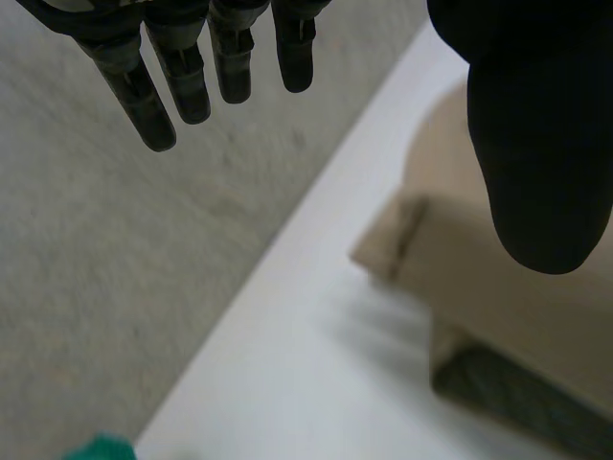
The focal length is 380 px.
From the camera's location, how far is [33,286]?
20.85 inches

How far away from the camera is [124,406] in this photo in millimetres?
584

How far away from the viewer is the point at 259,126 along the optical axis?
654 millimetres

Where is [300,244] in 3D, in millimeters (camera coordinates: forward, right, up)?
(548, -10, -17)

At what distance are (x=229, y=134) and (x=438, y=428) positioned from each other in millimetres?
546

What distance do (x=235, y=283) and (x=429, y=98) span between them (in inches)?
16.46

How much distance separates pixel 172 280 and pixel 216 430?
0.275m

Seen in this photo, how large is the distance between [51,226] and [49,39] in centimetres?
26.4

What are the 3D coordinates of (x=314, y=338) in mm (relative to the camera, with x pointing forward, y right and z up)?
(359, 7, -101)

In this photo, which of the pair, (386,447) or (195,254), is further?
(195,254)

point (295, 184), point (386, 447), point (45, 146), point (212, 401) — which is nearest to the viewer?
point (386, 447)

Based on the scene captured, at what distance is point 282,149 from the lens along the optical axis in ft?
2.205

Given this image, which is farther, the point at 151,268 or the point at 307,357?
the point at 151,268

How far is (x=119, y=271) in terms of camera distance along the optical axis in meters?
0.574

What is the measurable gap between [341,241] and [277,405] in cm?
19.2

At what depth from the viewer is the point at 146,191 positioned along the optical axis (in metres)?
0.585

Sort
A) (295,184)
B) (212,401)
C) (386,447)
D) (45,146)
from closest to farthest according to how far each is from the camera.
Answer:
(386,447)
(212,401)
(45,146)
(295,184)

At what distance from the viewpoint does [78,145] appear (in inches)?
21.47

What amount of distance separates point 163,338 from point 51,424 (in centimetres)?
18.9

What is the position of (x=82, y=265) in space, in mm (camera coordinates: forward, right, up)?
(554, -333, -48)

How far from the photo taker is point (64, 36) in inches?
21.01

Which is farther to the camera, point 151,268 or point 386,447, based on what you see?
point 151,268

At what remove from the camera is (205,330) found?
62.8 centimetres
